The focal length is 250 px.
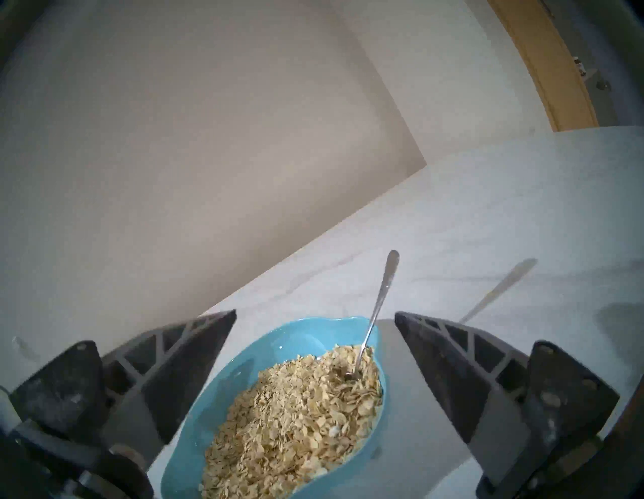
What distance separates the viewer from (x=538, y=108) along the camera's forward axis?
20.62 inches

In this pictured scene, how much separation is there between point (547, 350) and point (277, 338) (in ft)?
0.991

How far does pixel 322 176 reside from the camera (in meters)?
1.005

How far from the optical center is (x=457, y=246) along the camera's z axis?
1.121ft

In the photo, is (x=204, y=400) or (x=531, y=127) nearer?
(x=204, y=400)

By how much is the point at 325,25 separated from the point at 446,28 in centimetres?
54.8

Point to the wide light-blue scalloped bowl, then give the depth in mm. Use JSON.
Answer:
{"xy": [296, 336], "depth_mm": 306}

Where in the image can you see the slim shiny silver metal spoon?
[377, 306]

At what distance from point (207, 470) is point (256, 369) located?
130mm

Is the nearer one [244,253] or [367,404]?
[367,404]

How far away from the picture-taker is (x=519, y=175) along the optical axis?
414 mm

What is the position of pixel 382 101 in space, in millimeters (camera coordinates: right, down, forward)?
(279, -629, 1004)

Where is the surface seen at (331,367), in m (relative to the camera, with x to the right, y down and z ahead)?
(0.014, 0.121, 0.238)

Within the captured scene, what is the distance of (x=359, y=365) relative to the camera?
0.729 feet

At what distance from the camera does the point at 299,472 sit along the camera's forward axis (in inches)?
5.88

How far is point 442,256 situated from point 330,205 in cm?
72.5

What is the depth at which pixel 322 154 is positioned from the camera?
0.990 metres

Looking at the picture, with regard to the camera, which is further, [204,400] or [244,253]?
[244,253]

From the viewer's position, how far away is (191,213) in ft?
3.012
